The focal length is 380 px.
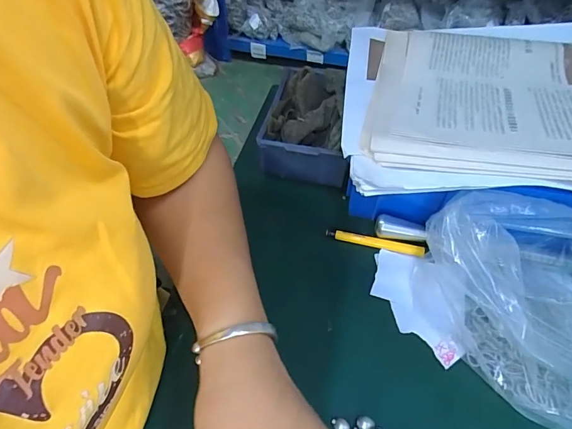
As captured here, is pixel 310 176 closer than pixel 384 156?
No

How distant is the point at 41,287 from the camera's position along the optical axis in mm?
151

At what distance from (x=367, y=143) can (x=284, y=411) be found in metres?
0.20

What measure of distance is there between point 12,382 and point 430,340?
0.27m

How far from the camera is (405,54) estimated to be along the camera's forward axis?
1.218ft

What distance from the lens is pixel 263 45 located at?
2145mm

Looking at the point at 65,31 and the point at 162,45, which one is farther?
the point at 162,45

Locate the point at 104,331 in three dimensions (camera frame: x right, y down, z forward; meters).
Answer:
(-0.086, 0.055, 0.175)

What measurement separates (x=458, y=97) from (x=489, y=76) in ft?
0.16

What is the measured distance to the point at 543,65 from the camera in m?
0.35

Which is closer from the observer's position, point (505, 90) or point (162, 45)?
point (162, 45)

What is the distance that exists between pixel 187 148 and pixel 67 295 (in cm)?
11.6

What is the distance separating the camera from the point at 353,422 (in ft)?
0.85

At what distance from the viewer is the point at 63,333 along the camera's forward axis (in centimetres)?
16.0

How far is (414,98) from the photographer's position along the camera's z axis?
0.33 metres

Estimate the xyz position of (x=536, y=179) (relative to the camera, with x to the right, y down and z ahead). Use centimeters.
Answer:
(17.1, -2.4, 26.1)

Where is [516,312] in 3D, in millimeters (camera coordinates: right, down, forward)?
(160, 68, 265)

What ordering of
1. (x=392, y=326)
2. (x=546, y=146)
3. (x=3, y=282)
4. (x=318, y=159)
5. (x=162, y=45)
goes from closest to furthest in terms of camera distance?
1. (x=3, y=282)
2. (x=162, y=45)
3. (x=546, y=146)
4. (x=392, y=326)
5. (x=318, y=159)

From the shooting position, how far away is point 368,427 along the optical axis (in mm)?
257

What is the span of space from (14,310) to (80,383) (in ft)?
0.16

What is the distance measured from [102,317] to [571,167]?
0.30 metres

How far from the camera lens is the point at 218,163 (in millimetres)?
297

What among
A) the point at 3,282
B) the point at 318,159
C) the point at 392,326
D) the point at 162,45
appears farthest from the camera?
the point at 318,159
